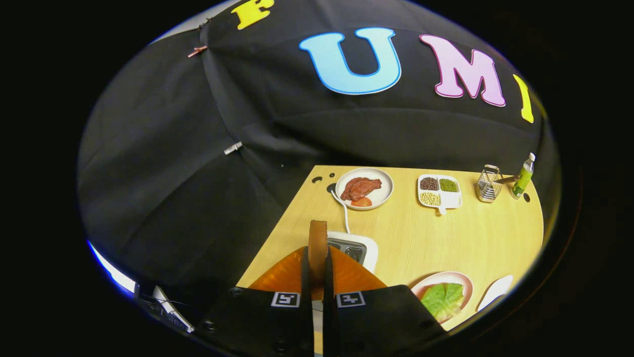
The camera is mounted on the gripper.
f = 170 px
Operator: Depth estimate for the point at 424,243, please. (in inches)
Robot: 13.2 in
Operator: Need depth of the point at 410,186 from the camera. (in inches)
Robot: 20.3 in
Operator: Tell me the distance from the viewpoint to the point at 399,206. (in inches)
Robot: 18.4 in
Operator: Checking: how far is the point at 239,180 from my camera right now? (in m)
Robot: 0.792 m
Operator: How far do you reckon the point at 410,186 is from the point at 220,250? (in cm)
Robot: 91.7 cm
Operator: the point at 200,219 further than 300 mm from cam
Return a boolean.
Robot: true
